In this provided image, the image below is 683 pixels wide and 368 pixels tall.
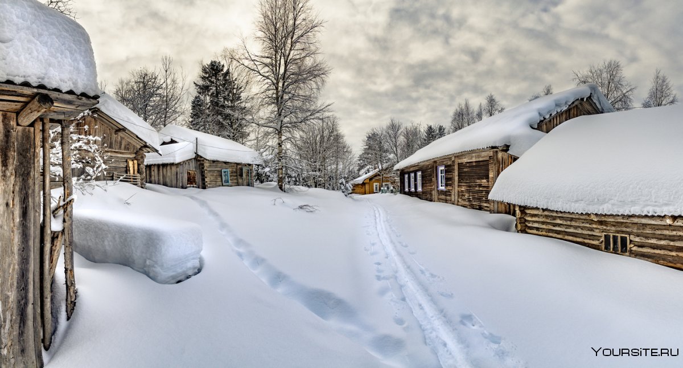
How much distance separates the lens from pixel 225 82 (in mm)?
31703

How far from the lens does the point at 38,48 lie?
233 centimetres

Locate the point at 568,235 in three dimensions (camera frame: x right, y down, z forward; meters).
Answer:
(5.81, 1.32, 6.33)

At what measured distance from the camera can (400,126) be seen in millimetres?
42000

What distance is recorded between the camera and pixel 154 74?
2438 cm

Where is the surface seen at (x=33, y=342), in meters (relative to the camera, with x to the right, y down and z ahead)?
(-3.35, 1.73, 2.70)

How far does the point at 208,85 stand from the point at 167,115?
8578mm

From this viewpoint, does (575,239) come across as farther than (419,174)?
No

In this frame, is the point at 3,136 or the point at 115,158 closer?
the point at 3,136

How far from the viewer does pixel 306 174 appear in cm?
1797

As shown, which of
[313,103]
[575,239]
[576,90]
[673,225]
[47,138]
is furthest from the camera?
[313,103]

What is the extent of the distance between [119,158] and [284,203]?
31.4 ft

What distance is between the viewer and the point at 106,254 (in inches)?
181

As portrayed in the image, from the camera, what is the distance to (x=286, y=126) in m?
17.4

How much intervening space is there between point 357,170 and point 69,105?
49112 mm

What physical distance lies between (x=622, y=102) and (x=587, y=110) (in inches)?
840

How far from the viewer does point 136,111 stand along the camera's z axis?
23.2 metres

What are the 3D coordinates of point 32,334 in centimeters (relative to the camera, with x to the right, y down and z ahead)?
(-339, 164, 272)

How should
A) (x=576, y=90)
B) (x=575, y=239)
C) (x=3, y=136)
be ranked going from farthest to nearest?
1. (x=576, y=90)
2. (x=575, y=239)
3. (x=3, y=136)

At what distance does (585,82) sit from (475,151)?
24.8 metres

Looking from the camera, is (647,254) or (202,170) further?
(202,170)

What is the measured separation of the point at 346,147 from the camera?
44.0 meters

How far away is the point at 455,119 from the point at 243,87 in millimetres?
40665
